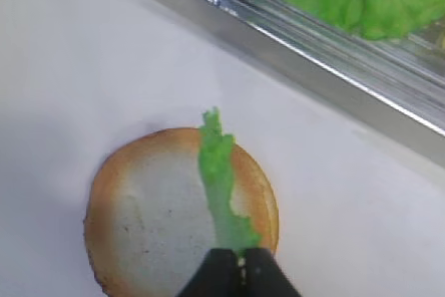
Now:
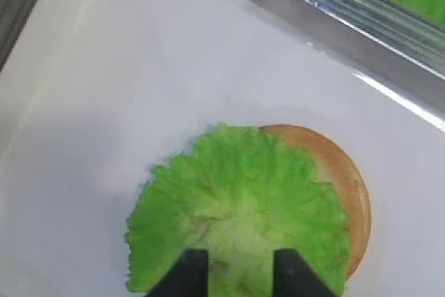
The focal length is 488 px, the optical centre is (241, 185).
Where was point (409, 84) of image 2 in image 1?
[313, 85]
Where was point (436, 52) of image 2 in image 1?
[332, 52]
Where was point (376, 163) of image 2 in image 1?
[285, 166]
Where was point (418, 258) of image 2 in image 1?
[330, 262]
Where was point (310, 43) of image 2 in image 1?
[213, 42]
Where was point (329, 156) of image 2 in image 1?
[234, 160]
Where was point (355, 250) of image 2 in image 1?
hidden
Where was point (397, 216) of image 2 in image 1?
[307, 220]
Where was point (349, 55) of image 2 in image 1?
[253, 55]
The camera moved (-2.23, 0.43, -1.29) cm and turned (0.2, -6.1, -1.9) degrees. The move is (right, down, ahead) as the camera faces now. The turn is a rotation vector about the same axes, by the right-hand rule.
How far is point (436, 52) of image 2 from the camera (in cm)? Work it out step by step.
Same point in image 1: (332, 52)
Lens distortion: small
Without the rotation = (332, 52) rotated by (-0.2, 6.1, 1.9) degrees = (391, 54)
Parallax in x = 391 - 436 = -45 px
Pixels from centre = 391 - 241 = 150 px
Depth = (focal length * move right - pixels from centre * move ahead) / parallax = (488 * (-2.23) - 150 * (-1.29)) / (-45) = (-1088.24 - (-193.5)) / (-45) = -894.74 / (-45) = 19.9 cm
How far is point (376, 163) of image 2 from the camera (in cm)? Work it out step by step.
Same point in image 1: (285, 166)
Lens distortion: small
Without the rotation = (285, 166) rotated by (-0.2, 6.1, 1.9) degrees = (339, 170)
Parallax in x = 339 - 376 = -37 px
Pixels from centre = 339 - 241 = 98 px
Depth = (focal length * move right - pixels from centre * move ahead) / parallax = (488 * (-2.23) - 98 * (-1.29)) / (-37) = (-1088.24 - (-126.42)) / (-37) = -961.82 / (-37) = 26.0 cm
